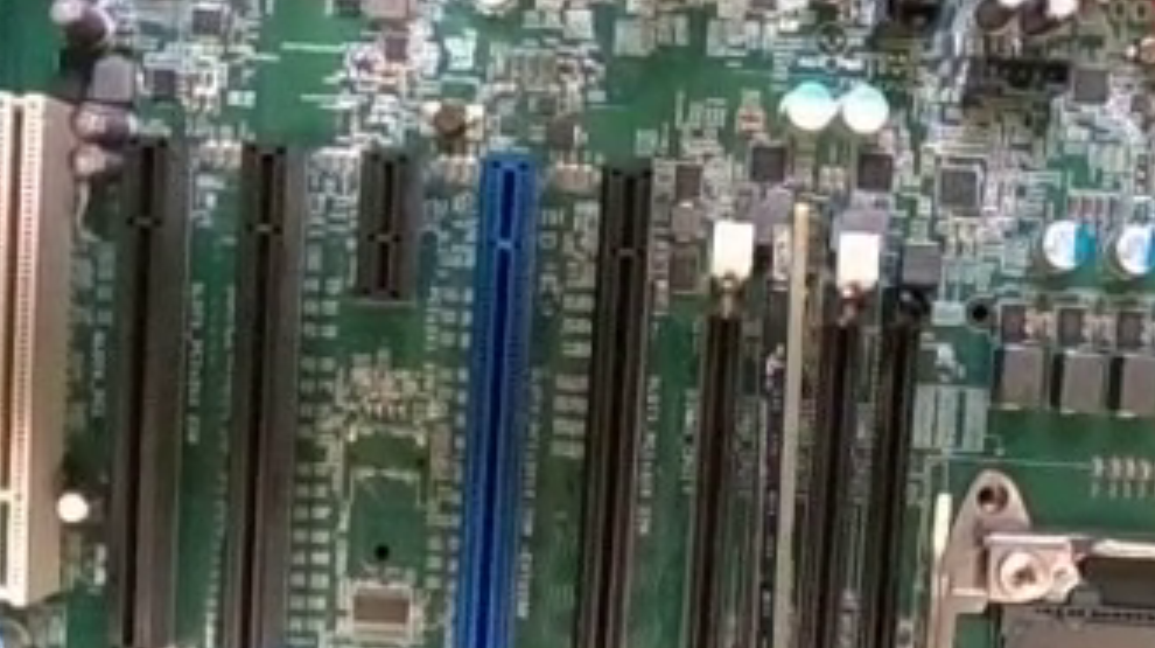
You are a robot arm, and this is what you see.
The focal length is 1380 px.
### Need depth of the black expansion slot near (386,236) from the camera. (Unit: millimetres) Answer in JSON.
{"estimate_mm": 230}

